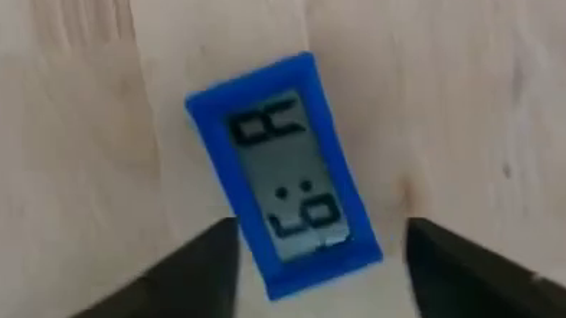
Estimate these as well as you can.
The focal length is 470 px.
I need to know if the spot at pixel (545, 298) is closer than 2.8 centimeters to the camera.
No
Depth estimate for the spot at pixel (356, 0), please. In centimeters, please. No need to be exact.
~13 centimeters
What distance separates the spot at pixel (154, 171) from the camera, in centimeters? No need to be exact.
~14 centimeters
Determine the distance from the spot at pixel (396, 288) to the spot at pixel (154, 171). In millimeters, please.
~84 millimeters
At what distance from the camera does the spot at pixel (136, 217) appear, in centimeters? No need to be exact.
~14 centimeters
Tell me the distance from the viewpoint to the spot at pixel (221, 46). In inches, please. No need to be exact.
~5 inches
